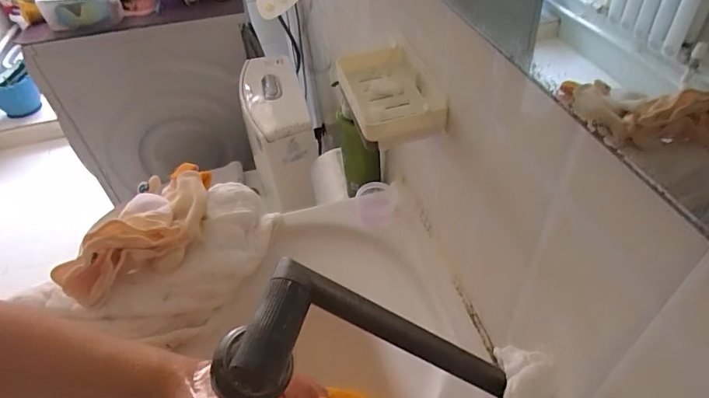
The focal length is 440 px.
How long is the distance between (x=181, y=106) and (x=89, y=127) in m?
0.309

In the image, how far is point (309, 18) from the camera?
1591 millimetres

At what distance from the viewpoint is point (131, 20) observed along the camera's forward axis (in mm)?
1217

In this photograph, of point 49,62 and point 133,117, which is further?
point 133,117

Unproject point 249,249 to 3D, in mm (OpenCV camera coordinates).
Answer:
(-141, 67, 593)

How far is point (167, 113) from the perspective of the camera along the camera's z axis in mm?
1383

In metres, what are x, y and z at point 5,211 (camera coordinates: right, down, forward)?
(-1.816, 0.067, 2.297)

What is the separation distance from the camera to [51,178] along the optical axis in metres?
2.409

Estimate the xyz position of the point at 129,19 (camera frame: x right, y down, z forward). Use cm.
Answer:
(-62.0, -49.4, 121.6)

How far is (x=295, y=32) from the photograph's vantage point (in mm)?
1698

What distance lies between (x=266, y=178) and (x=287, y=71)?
0.299m

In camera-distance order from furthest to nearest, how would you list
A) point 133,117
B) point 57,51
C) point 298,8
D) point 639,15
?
point 639,15 > point 298,8 > point 133,117 > point 57,51

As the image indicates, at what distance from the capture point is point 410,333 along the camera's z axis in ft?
0.912

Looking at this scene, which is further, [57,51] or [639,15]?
[639,15]

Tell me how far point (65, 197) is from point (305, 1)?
1.830 m

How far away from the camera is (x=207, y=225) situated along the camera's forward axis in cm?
52.5

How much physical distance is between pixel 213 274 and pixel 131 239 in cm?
10.4

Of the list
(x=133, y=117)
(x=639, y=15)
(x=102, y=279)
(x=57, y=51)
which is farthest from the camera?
(x=639, y=15)

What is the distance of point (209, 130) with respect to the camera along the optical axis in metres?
1.415

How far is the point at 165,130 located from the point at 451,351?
135.6 cm

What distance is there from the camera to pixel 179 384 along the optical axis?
1.045 feet

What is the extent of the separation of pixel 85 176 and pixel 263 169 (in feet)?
6.331
